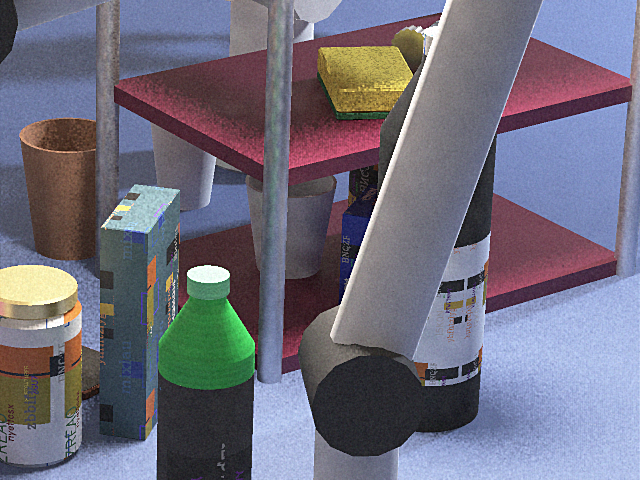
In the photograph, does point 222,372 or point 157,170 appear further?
point 157,170

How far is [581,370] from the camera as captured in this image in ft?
7.037

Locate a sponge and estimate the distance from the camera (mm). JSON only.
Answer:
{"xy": [362, 80], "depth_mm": 2161}

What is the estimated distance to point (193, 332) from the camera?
1.842m

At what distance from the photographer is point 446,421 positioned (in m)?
2.033

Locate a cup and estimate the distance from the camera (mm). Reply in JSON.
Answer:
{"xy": [61, 186], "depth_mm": 2273}

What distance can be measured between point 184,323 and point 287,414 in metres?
0.230

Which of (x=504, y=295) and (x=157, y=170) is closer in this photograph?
(x=504, y=295)

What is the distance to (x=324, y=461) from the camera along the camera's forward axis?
177.8 centimetres

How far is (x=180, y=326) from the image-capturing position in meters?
1.850

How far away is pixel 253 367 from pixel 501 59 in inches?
13.03

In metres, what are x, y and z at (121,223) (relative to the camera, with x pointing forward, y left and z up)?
(1.949, 0.147, 0.012)

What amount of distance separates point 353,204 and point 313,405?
0.482 m

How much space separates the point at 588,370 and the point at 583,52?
0.802 metres

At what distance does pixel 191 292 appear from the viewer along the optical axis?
184.3 cm

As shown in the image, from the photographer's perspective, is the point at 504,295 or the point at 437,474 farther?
the point at 504,295

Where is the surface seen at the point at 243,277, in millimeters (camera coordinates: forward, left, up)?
(2255, 66, -32)

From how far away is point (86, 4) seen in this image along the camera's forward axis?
1.617 metres

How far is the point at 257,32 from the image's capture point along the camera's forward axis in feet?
8.143
